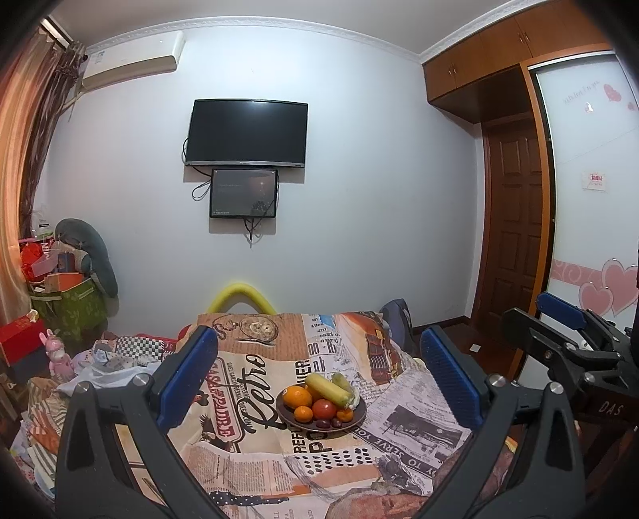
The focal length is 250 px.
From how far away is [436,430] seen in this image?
1.217 ft

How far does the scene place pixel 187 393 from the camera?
2.96 inches

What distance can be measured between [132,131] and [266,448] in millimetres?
1770

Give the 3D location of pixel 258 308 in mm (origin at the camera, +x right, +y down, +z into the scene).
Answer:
(-393, 322, 1508)

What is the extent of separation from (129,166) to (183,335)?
1.161 metres

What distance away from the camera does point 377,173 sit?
1617 mm

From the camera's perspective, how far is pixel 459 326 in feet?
6.794

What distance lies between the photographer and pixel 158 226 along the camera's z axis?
125.5 cm

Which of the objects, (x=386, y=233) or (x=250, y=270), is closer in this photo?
(x=250, y=270)

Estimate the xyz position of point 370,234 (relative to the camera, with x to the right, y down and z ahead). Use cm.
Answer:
(34.6, -15.8, 167.6)

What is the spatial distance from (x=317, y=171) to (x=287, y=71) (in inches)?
30.26

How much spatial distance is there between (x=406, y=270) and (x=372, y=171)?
787 mm

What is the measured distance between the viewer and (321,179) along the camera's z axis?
151.1cm

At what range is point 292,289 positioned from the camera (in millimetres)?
1575

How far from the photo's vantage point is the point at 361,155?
1.562 meters

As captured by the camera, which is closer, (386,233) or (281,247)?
(281,247)

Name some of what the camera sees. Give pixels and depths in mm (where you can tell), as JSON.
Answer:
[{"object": "plate", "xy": [362, 415], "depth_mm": 419}, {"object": "smaller monitor", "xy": [244, 194], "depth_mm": 1317}, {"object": "small dark fruits", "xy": [324, 424], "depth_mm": 392}, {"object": "green fruit", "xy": [340, 380]}, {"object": "television", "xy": [247, 134], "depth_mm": 1265}, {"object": "door", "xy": [515, 224], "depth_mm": 1565}]
